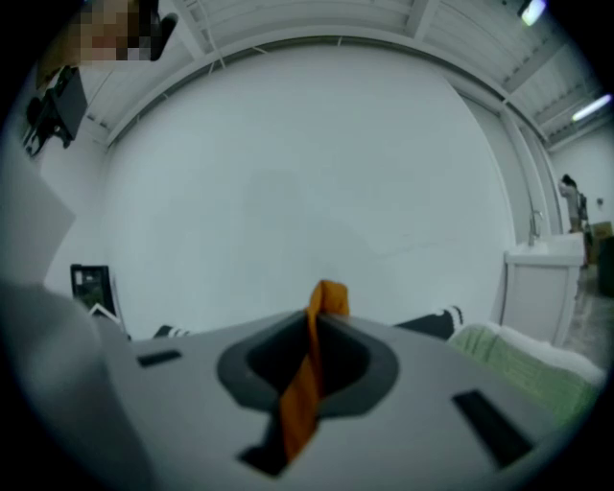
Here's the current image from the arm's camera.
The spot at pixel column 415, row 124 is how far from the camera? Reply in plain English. The camera is 54.1 cm from the spot at pixel column 415, row 124.
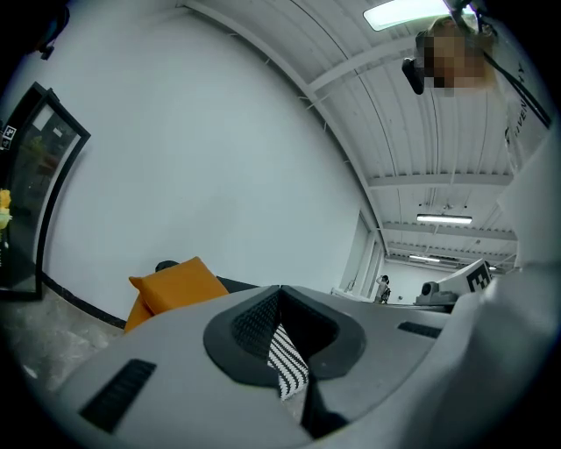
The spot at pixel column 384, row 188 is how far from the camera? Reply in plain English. The camera is 194.3 cm from the spot at pixel column 384, row 188.
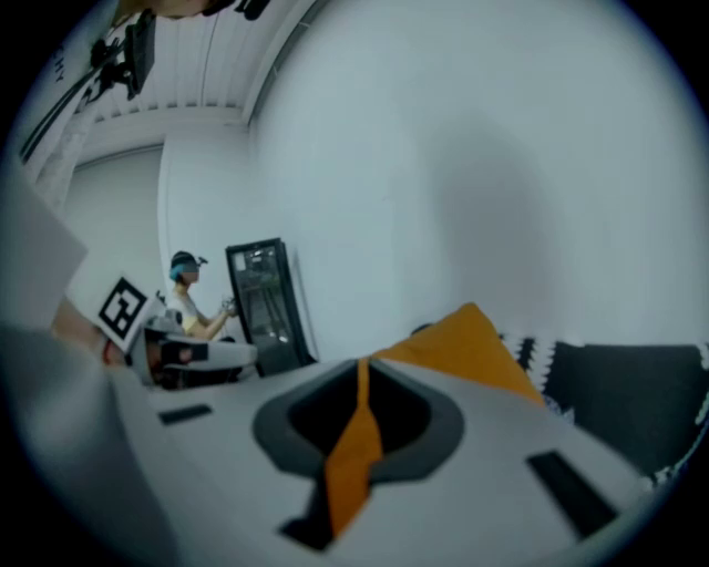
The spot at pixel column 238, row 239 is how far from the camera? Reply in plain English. The camera is 150.7 cm from the spot at pixel column 238, row 239.
